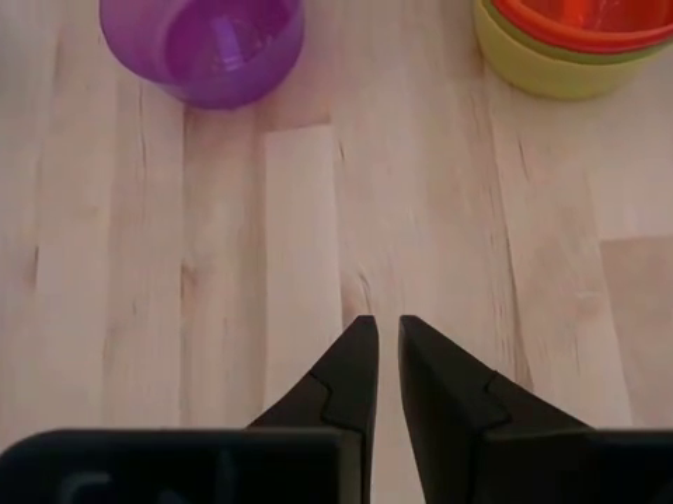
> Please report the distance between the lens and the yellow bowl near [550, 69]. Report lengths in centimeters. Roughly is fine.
23 cm
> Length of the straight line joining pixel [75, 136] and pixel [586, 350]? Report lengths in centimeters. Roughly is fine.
32 cm
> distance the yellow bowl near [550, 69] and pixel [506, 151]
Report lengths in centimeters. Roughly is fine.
5 cm
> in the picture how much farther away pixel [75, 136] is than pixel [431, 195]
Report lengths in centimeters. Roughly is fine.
4 cm
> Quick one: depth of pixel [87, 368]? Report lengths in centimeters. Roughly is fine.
26 cm
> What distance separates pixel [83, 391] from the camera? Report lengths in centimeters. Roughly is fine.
26 cm
